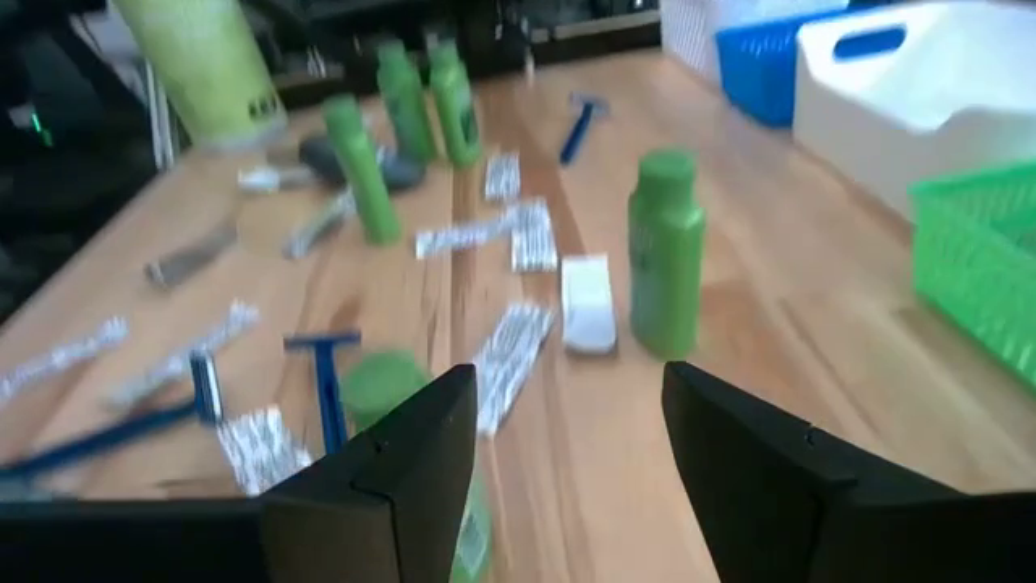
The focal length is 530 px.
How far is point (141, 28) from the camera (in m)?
0.507
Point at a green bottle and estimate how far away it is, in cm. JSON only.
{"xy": [667, 217], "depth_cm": 21.8}
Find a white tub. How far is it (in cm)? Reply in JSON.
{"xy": [929, 83], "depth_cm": 41.5}
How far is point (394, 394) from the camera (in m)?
0.134
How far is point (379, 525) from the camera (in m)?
0.054
